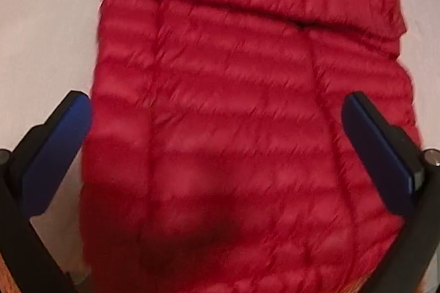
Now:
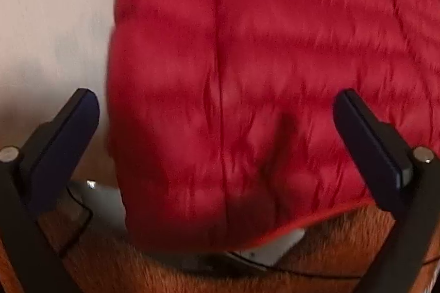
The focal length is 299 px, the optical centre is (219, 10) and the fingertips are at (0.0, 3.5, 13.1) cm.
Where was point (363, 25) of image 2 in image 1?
[286, 172]
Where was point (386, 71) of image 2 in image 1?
[305, 207]
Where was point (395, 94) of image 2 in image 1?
[313, 224]
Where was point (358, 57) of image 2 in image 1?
[276, 200]
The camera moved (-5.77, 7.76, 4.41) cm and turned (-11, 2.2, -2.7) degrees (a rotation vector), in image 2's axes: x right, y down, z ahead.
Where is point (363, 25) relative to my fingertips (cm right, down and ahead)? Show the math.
Match in image 1: (286, 172)
Lens distortion: noticeable, but triangulation still works here
With the camera's turn undone = (286, 172) rotated by (11, -2.2, 2.7) degrees = (263, 106)
Shift in x = 263 − 363 = -100 px
Pixels from centre = 263 − 219 = 44 px
Depth = (focal length × move right − pixels from centre × move ahead) / shift = (299 × (-5.77) − 44 × 4.41) / (-100) = (-1725.23 − 194.04) / (-100) = -1919.27 / (-100) = 19.2 cm
Right of the camera ≈ 10.1 cm
Down from the camera ≈ 1.1 cm
Offset = (right, down, depth) − fingertips = (10.1, 1.1, 19.2) − (0.0, 3.5, 13.1) = (10.1, -2.4, 6.1) cm
Would the fingertips close on that exact spot? no
